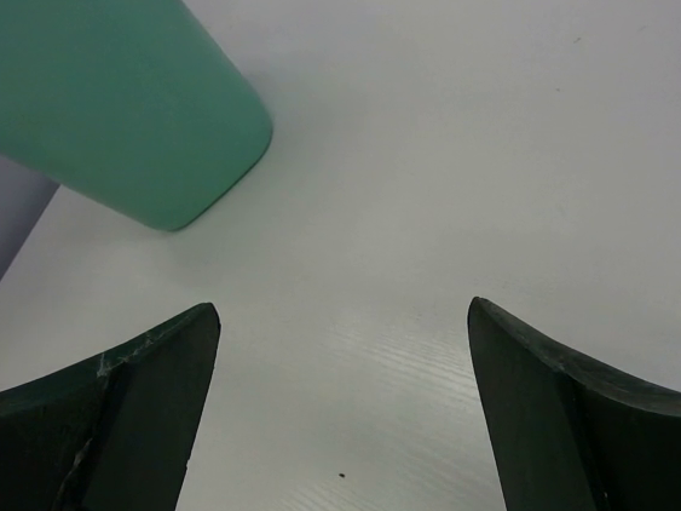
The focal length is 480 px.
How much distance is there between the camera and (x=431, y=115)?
0.415 metres

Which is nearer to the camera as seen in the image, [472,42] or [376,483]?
[376,483]

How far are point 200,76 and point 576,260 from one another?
337 mm

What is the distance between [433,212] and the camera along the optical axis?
1.220 feet

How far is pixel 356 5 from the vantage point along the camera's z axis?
0.542 meters

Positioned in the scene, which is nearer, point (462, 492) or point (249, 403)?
point (462, 492)

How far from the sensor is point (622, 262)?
11.39 inches

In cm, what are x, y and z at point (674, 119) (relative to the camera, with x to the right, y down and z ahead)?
(22.7, -9.2, 31.1)

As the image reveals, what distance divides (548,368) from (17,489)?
86 millimetres

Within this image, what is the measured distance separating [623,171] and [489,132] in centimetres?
10.6

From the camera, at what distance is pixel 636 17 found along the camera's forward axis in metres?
0.360

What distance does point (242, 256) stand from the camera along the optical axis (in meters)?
0.452

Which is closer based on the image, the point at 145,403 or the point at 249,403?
the point at 145,403

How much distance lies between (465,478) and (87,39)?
39.3 cm

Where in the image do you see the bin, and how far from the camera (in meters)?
[104,91], 0.377 meters

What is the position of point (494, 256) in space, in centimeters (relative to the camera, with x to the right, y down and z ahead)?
(10.8, 0.0, 33.2)

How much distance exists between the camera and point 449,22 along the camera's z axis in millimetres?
457

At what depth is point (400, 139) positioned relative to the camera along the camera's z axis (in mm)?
420
